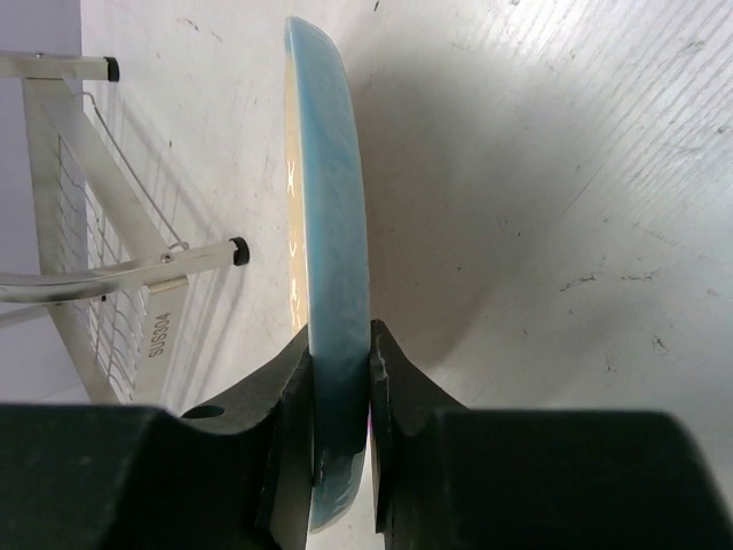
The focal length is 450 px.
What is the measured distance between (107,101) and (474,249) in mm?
473

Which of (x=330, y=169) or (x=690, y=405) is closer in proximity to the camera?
(x=330, y=169)

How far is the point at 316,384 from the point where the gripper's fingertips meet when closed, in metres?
0.04

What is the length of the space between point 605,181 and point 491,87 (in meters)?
0.06

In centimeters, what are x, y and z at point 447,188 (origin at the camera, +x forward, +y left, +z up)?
(21.6, -3.9, 4.5)

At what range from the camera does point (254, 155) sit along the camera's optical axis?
321mm

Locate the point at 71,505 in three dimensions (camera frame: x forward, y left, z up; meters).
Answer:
(0.029, 0.019, -0.015)

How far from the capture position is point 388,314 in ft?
0.88

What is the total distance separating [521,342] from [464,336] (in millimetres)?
31

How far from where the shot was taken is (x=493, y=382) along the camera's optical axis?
0.23 meters

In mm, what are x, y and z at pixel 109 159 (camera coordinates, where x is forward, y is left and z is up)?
(384, 223, 106)

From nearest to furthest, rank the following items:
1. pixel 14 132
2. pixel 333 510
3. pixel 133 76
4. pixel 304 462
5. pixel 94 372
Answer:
pixel 304 462
pixel 333 510
pixel 133 76
pixel 14 132
pixel 94 372

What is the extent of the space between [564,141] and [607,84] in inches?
0.94

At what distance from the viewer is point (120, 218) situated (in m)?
0.35

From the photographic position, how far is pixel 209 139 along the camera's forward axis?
36.0 cm

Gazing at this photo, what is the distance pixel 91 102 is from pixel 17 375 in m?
0.59

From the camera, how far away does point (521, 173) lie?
0.617ft

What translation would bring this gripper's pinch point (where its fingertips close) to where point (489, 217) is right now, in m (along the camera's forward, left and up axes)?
(0.055, -0.062, 0.046)

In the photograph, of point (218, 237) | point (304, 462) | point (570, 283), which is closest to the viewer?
point (304, 462)

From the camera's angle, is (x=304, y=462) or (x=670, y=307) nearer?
(x=304, y=462)

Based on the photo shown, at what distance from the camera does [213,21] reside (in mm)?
315

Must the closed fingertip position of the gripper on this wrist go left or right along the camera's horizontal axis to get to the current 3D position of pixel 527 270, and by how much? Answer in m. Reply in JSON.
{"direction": "right", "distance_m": 0.077}

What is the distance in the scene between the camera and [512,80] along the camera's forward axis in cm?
18.1

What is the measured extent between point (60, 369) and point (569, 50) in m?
1.03

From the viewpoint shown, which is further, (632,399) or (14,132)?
(14,132)

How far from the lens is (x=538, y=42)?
17.0 centimetres

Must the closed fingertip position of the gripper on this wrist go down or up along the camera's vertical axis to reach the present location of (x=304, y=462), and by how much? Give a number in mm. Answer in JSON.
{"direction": "down", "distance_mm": 20}
